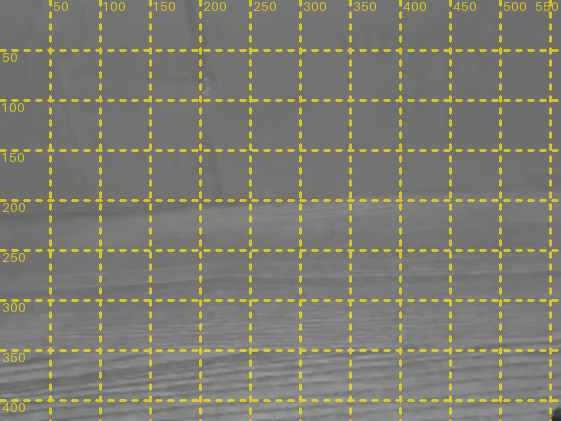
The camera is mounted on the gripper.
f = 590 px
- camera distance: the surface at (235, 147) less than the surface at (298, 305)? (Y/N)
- N
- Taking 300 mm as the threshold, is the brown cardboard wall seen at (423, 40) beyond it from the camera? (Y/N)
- Y
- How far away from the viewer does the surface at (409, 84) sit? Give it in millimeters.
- 577 mm.
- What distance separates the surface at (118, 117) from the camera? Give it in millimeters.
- It's 612 mm away.
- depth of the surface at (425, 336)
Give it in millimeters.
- About 408 mm.
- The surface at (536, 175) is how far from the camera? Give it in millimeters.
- I'd say 606 mm.
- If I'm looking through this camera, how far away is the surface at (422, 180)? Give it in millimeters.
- Roughly 617 mm.
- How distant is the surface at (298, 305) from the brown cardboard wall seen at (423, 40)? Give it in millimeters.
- They're about 283 mm apart.
